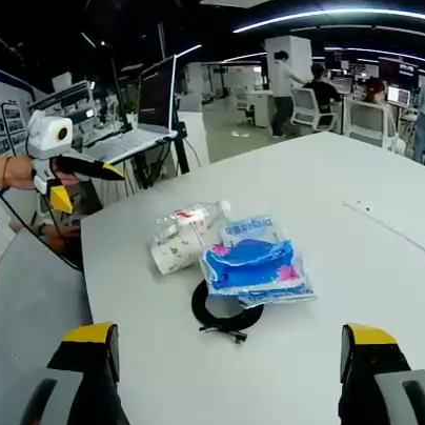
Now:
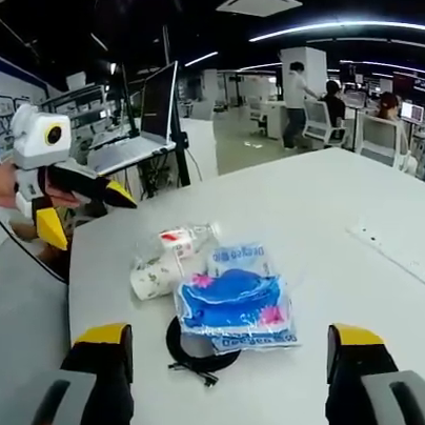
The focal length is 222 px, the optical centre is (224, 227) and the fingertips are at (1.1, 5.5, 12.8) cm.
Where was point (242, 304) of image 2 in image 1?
[261, 265]
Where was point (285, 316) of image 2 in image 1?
[300, 273]
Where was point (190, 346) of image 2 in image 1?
[216, 309]
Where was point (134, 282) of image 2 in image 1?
[156, 256]
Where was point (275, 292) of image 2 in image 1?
[288, 253]
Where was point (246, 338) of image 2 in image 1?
[268, 294]
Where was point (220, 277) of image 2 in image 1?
[235, 246]
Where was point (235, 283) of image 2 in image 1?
[251, 249]
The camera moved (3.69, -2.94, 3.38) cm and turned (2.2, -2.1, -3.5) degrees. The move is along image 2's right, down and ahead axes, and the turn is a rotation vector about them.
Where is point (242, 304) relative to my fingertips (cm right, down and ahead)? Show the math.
Match in image 1: (261, 265)
Lens distortion: too large to triangulate
Depth by eye ~ 26.4 cm
Right of the camera ~ 2.2 cm
Down from the camera ~ 9.6 cm
From the fingertips = (right, down, depth) - fingertips = (2.2, 9.6, 26.4) - (1.1, 5.5, 12.8) = (1.1, 4.1, 13.6) cm
Would the fingertips close on that exact spot? no
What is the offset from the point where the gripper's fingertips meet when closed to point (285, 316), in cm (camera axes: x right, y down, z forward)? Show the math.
Match in image 1: (300, 273)
Lens distortion: too large to triangulate
Depth by eye ~ 25.5 cm
Right of the camera ~ 7.5 cm
Down from the camera ~ 11.2 cm
From the fingertips = (right, down, depth) - fingertips = (7.5, 11.2, 25.5) - (1.1, 5.5, 12.8) = (6.4, 5.7, 12.7) cm
Would the fingertips close on that exact spot? no
